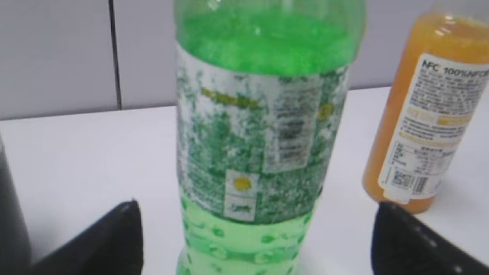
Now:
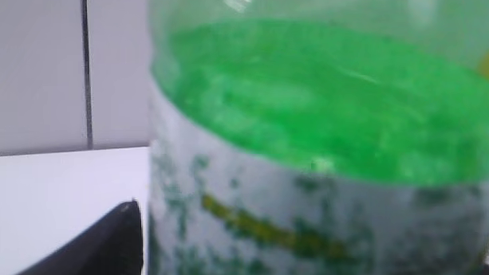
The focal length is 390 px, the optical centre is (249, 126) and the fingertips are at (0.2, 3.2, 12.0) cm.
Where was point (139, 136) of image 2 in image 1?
[155, 100]
